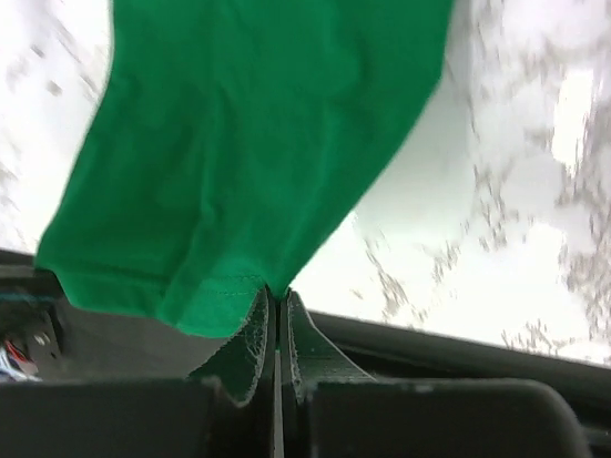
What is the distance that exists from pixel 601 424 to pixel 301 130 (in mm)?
221

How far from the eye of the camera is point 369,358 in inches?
10.79

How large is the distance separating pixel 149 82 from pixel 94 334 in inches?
9.44

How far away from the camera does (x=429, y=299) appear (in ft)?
0.80

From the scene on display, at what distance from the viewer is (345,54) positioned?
0.21 m

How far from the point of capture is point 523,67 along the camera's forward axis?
189 mm

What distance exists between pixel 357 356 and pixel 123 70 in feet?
0.74

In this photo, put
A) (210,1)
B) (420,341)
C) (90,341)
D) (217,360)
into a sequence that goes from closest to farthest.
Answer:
(217,360), (210,1), (420,341), (90,341)

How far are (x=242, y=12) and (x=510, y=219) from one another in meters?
0.17

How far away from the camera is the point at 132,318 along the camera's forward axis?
1.152 feet

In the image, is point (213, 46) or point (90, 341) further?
point (90, 341)

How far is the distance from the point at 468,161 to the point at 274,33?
11.5 centimetres

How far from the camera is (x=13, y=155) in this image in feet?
1.11

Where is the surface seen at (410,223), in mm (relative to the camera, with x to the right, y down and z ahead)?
(55, -3, 232)

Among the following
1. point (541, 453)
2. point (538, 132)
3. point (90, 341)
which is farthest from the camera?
point (90, 341)

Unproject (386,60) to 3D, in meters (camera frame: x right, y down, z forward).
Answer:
(0.037, -0.078, 0.204)

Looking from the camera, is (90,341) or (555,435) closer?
(555,435)

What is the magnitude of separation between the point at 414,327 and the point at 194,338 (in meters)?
0.17

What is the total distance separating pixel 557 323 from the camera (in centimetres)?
22.1

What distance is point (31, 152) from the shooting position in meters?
0.33

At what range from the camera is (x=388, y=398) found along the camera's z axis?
33 mm

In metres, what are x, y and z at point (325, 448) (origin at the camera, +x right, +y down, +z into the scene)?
(0.001, 0.016, 0.032)

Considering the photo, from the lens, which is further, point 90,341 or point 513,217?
point 90,341
